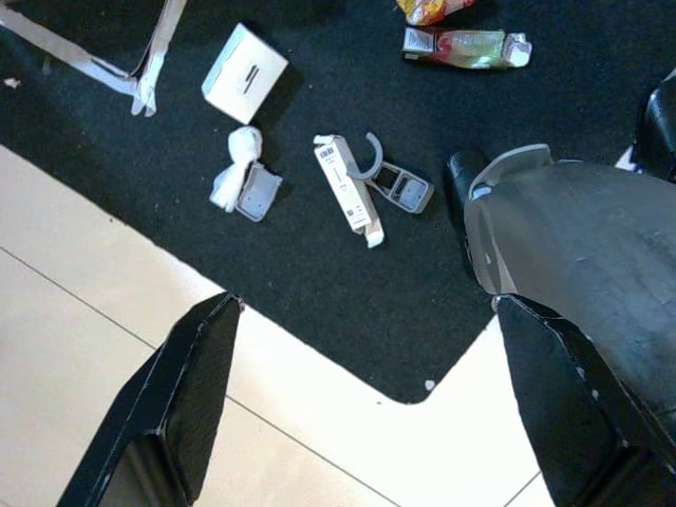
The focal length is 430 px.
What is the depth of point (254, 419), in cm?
76.9
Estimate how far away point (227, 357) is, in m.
0.106
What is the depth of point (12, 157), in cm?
70.5
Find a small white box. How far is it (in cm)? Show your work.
Location: (247, 68)
Opposite edges: (219, 109), (263, 42)
Span in the image = sqrt((263 - 219)^2 + (109 - 42)^2) = 80 px
Physical span ≈ 10.1 cm
Distance = focal length * physical span / span in the image = 430 * 10.1 / 80 = 54.3 cm
